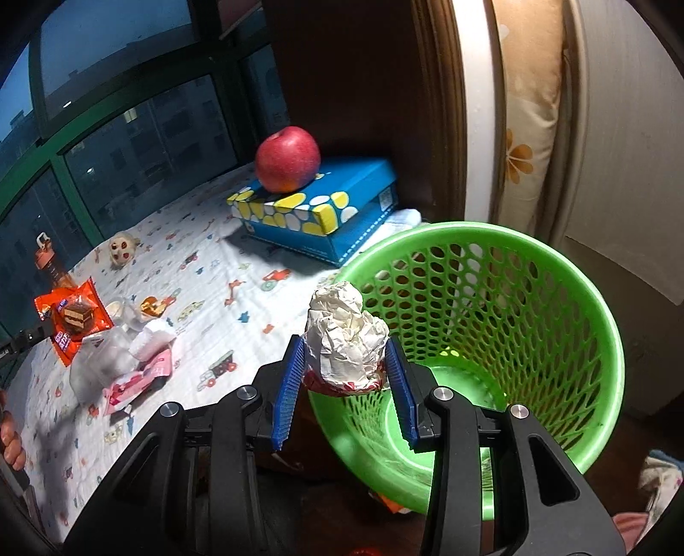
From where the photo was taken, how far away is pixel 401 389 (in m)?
0.083

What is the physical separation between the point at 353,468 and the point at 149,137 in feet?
3.063

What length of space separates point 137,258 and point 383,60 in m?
0.683

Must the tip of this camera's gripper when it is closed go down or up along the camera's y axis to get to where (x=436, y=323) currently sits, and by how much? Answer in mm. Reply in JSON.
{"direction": "down", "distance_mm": 30}

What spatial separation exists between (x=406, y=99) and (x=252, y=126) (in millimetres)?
711

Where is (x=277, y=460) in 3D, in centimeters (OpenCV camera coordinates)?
(-10.2, 28.1, 32.1)

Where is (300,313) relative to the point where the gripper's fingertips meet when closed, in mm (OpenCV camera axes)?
(-48, 4, 151)

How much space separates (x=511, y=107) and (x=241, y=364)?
646mm

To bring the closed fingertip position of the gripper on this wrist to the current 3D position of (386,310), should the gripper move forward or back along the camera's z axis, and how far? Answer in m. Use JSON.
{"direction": "forward", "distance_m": 0.159}

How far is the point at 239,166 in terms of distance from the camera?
84.2 centimetres

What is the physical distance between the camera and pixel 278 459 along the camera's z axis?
32.1 cm

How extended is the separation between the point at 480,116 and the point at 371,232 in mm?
337

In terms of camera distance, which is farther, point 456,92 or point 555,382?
point 456,92

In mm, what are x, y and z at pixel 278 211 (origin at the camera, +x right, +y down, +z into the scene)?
(-81, -80, 310)

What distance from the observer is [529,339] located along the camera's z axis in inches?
10.04

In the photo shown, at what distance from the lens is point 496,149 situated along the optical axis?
1.620 feet

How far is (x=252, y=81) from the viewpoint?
678 millimetres

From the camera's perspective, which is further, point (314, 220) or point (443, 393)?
point (314, 220)

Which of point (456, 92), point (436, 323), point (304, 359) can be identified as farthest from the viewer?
point (436, 323)

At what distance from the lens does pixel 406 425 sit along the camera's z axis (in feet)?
0.230

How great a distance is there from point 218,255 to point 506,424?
0.464 metres

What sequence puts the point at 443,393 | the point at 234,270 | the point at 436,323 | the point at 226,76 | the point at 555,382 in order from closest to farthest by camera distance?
the point at 443,393 → the point at 555,382 → the point at 436,323 → the point at 234,270 → the point at 226,76

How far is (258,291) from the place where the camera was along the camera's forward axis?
32.7cm

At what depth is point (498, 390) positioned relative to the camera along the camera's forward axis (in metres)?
0.325

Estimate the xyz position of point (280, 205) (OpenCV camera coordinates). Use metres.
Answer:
(-0.077, -0.086, 0.306)

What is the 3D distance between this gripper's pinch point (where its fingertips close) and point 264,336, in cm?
16.5

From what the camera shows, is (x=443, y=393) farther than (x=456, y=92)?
No
